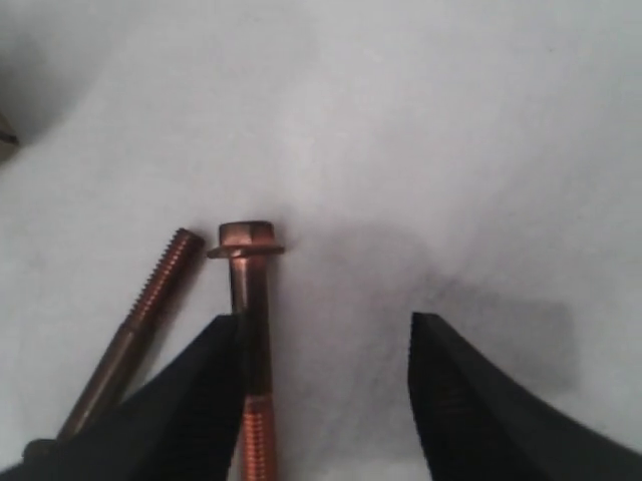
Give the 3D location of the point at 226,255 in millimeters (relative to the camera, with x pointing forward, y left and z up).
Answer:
(126, 24, -9)

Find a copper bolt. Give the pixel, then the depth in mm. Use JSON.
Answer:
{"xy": [249, 291], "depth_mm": 127}

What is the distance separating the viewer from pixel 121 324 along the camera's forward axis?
0.433 feet

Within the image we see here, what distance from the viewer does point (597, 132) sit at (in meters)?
0.14

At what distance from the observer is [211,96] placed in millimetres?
147

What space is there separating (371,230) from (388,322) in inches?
1.02

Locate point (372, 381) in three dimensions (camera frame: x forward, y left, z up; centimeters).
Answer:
(13.6, -1.4, -4.4)

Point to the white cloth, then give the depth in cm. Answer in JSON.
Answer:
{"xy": [451, 150], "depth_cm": 14.4}

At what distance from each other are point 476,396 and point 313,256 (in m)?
0.07

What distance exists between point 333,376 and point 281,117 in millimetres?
76

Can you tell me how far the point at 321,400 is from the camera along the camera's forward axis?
0.14 meters

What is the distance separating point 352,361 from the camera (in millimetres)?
137

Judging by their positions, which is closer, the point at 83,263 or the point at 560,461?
the point at 560,461

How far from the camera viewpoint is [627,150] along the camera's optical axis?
143mm

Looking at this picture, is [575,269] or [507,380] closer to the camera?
[507,380]

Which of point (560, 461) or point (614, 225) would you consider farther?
point (614, 225)

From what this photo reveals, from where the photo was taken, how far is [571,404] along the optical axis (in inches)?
5.27

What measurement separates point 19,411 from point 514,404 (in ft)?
0.42

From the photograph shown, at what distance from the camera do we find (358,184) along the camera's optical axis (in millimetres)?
143
